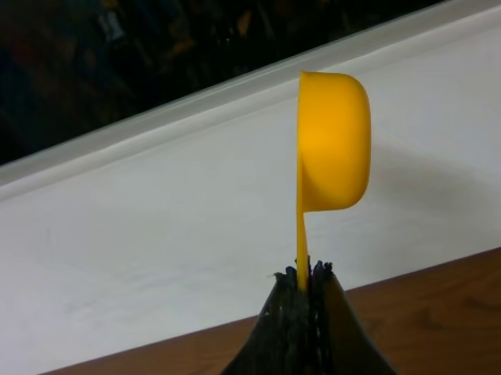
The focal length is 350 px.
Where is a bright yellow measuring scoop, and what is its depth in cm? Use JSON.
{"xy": [332, 97], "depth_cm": 11.2}
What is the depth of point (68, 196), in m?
0.432
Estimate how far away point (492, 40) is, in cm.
36.6
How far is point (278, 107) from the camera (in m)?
0.392
